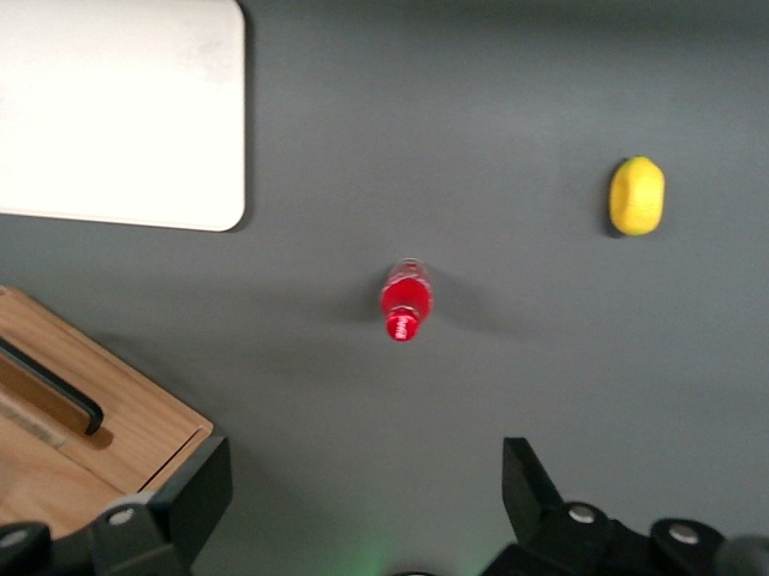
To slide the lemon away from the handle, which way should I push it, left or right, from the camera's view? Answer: right
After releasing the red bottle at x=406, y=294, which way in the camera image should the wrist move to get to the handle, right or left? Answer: left
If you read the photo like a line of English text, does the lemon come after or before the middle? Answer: after
